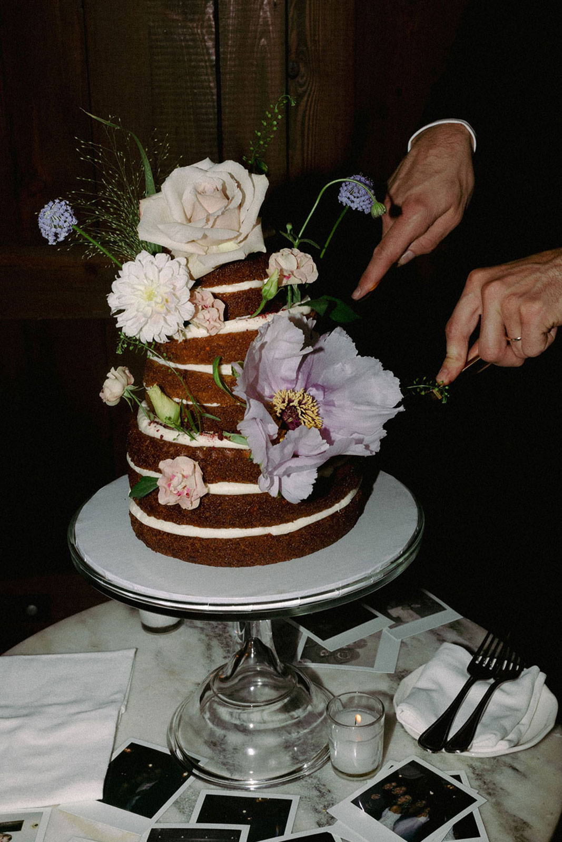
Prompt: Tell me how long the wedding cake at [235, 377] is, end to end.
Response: 339 millimeters

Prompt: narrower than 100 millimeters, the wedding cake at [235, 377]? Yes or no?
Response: no

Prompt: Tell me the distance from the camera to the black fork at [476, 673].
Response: 1076 millimeters

